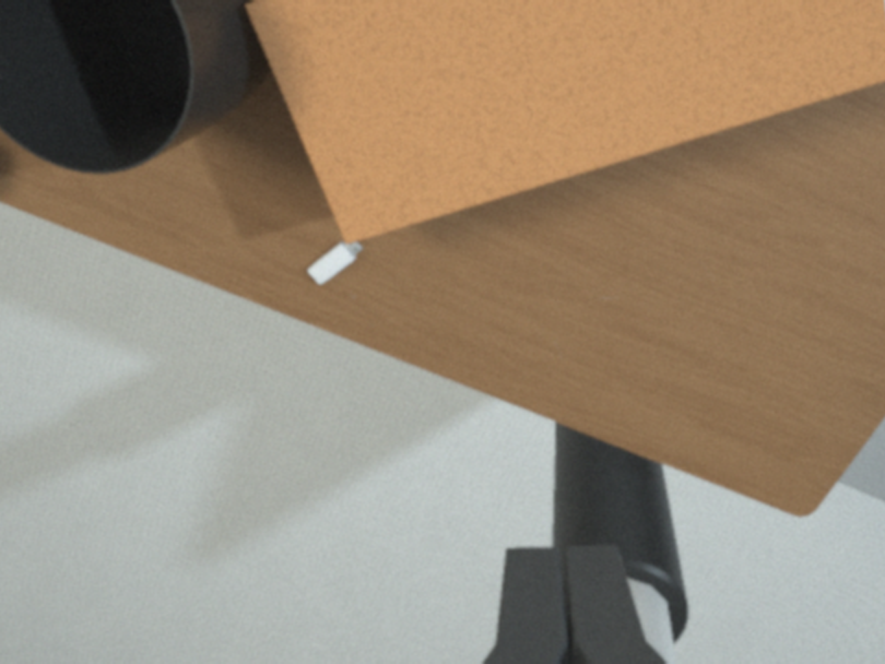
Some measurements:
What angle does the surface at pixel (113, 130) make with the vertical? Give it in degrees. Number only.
2

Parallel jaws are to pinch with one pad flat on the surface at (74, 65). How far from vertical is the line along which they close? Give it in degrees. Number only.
87

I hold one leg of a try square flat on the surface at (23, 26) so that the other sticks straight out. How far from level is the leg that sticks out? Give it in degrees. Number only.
1

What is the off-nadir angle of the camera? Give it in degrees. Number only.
27

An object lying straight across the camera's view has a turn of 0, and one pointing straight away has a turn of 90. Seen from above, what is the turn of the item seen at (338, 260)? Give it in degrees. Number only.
40

